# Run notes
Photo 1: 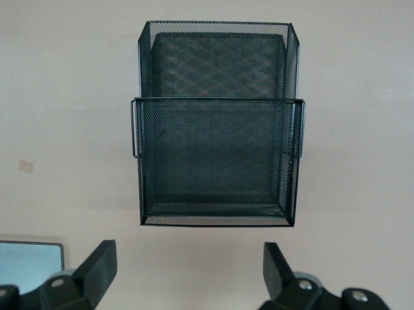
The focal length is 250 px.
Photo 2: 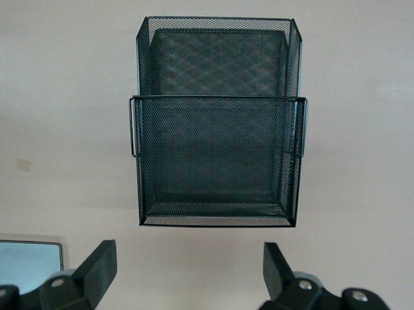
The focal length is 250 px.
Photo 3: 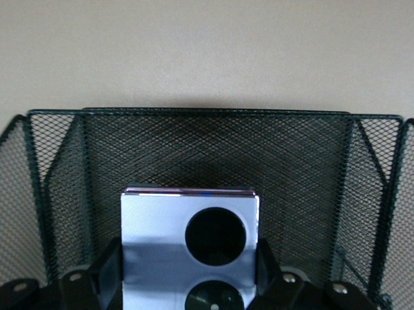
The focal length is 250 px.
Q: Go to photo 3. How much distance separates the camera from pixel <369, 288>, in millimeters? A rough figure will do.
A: ~194 millimetres.
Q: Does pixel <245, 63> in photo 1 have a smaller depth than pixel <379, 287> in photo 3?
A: No.
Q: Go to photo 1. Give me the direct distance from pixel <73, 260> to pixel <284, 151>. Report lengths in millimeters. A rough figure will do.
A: ~531 millimetres.
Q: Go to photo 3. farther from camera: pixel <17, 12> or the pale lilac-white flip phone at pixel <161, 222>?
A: Pixel <17, 12>.
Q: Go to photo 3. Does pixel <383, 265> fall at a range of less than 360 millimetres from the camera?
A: Yes.
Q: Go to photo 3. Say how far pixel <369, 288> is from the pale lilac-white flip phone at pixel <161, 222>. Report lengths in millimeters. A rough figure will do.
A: ~176 millimetres.
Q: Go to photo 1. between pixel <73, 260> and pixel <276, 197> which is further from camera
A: Pixel <73, 260>.
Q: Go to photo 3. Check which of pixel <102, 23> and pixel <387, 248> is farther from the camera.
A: Pixel <102, 23>.
